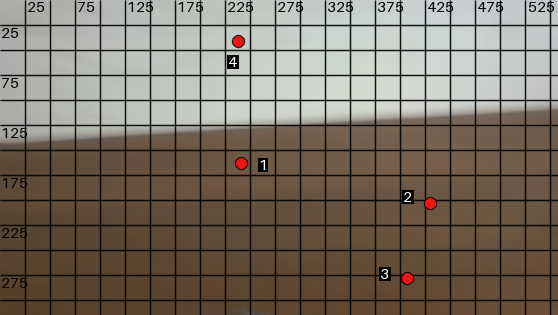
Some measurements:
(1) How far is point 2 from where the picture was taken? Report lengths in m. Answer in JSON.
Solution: {"answer_m": 0.497}
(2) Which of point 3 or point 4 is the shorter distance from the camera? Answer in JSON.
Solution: {"answer": "point 3"}
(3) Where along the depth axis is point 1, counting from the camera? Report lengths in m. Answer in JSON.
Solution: {"answer_m": 0.556}
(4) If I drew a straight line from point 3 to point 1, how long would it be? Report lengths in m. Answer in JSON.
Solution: {"answer_m": 0.216}
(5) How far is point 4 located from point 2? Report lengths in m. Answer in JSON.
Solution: {"answer_m": 0.253}
